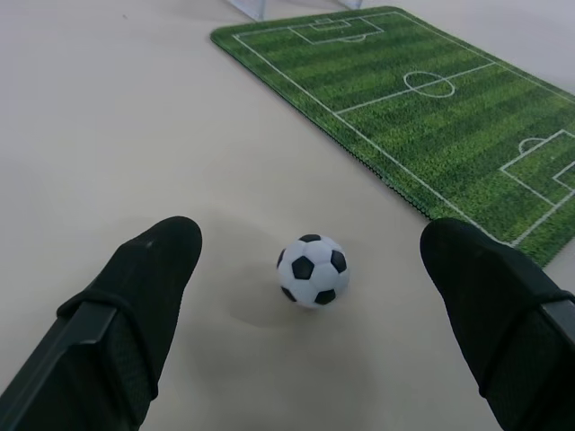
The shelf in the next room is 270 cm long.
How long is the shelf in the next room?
The shelf in the next room is 270 cm long.
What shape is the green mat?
The green mat is rectangular with rounded corners.
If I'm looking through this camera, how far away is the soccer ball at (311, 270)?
around 109 millimetres
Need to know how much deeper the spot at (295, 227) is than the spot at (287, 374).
around 38 millimetres
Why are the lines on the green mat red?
They're white, not red.
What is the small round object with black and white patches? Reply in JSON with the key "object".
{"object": "soccer ball"}
